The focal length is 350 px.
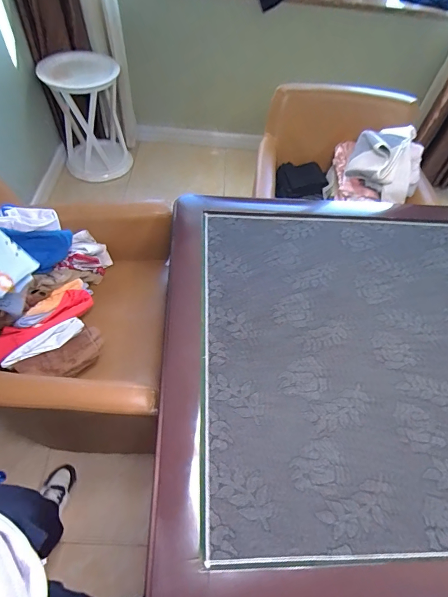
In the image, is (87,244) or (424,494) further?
(87,244)

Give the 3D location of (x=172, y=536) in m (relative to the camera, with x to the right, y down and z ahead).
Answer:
(-0.084, 0.385, 0.570)

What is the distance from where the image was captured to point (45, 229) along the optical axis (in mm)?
988

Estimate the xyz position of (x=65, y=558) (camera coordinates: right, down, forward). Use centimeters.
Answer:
(-49.1, 80.2, 108.9)

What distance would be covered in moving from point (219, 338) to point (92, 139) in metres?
1.66

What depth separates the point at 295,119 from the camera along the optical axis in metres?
1.42

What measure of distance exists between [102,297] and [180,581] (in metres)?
0.84

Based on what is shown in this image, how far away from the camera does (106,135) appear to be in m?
2.19

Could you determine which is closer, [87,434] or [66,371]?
[66,371]

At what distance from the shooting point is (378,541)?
1.899ft

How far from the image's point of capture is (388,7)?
188.3cm

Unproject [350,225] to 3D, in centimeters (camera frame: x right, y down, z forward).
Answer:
(36.6, -20.9, 101.6)

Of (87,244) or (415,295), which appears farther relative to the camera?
(87,244)

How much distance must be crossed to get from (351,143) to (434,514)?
136.3 centimetres

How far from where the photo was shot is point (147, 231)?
1.18 meters

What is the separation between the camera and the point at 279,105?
138.3cm

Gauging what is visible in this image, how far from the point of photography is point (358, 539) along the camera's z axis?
0.58 m

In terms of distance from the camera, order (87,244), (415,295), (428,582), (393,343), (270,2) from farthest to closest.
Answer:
(270,2), (87,244), (415,295), (393,343), (428,582)

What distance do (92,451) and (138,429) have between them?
0.566 ft

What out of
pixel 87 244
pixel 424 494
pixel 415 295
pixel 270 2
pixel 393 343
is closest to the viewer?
pixel 424 494

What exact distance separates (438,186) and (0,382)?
8.569 feet

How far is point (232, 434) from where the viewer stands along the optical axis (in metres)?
0.66

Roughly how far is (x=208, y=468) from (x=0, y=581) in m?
0.36
